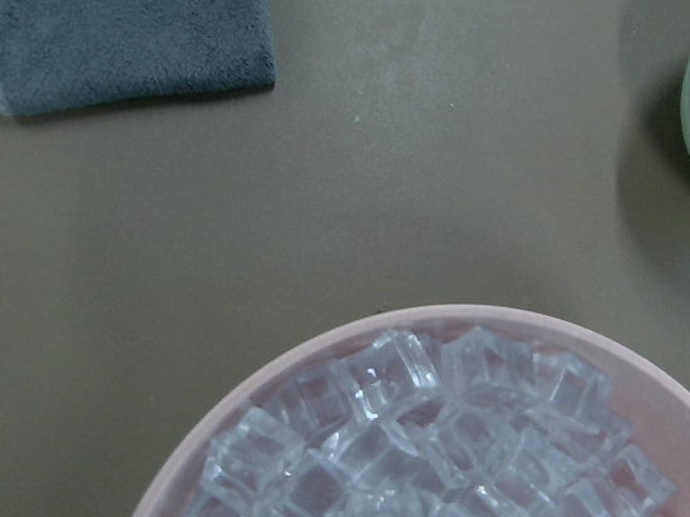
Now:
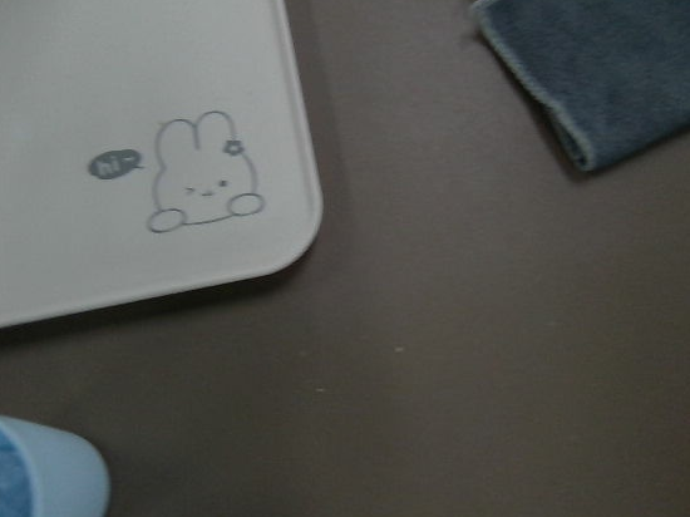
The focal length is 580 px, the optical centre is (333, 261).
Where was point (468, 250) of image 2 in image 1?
out of view
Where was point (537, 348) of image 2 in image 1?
out of view
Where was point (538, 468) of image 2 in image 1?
out of view
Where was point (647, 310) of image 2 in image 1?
[6, 287]
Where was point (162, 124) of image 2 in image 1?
out of view
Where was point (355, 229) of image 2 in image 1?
out of view
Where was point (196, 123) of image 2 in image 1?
out of view
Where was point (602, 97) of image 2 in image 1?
[49, 33]
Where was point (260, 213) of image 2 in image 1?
out of view
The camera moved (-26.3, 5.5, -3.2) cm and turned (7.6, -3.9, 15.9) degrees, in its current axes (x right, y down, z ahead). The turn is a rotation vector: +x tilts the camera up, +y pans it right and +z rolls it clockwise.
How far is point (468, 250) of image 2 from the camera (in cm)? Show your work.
Same point in image 1: out of view, so can't triangulate
Depth by eye ≈ 29.1 cm
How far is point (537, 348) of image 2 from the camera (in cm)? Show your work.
Same point in image 1: out of view, so can't triangulate
Depth by eye ≈ 27.8 cm
